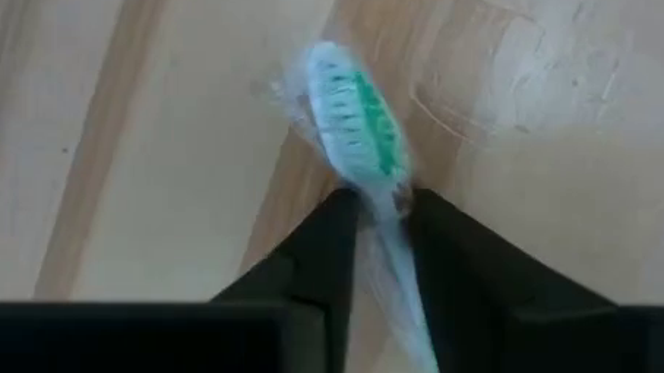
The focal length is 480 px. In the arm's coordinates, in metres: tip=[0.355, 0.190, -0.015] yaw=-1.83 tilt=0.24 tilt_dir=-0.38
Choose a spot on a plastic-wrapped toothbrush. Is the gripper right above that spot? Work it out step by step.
Plastic-wrapped toothbrush: at (360, 125)
Going straight down, the gripper lands at: (383, 206)
Error right in the picture ≈ -0.007 m
Error up in the picture ≈ 0.020 m
Picture right, in the arm's axes = (cos(yaw), sin(yaw)) = (cos(-1.83), sin(-1.83)) = (-0.256, -0.967)
Picture up, in the arm's axes = (-sin(yaw), cos(yaw)) = (0.967, -0.256)
Move = error right × picture right + error up × picture up = -0.007 × (-0.256, -0.967) + 0.020 × (0.967, -0.256) = (0.021, 0.002) m
New position = tip + move = (0.355, 0.190) + (0.021, 0.002) = (0.376, 0.192) m
Length of the move = √(0.021² + 0.002²) = 0.021 m
Lined up (within 0.02 m)? 0.021 ≥ 0.02, so no
